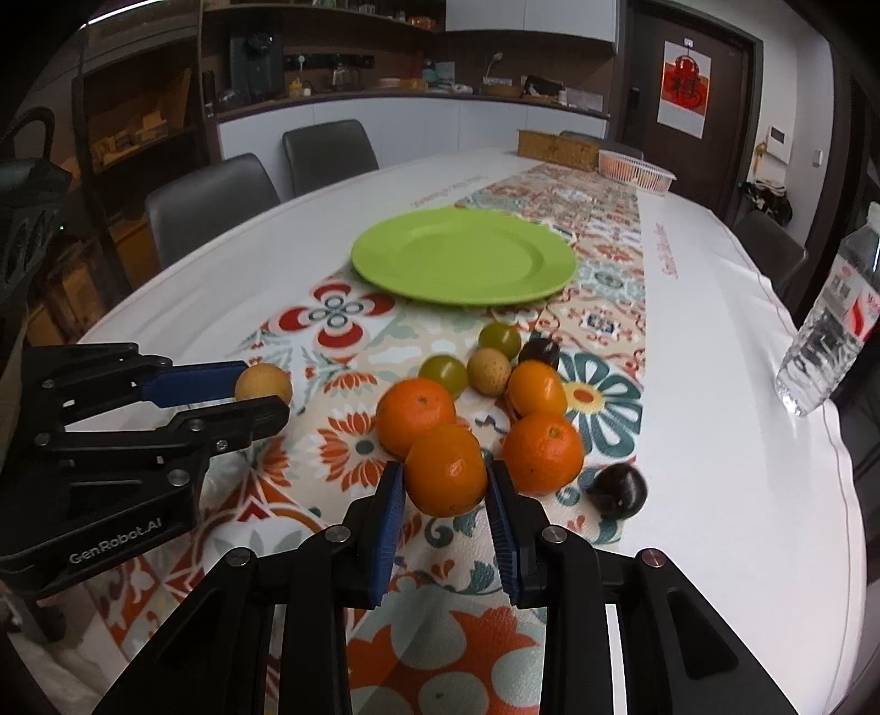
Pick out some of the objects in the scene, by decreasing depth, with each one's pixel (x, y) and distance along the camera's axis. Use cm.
1. gray chair: [320, 155], 90.3 cm
2. brown woven basket: [581, 154], 80.4 cm
3. white plastic basket: [620, 168], 74.0 cm
4. gray chair: [196, 208], 60.5 cm
5. green plate: [446, 256], 31.9 cm
6. dark purple round fruit: [546, 351], 19.3 cm
7. dark purple round fruit: [619, 490], 13.6 cm

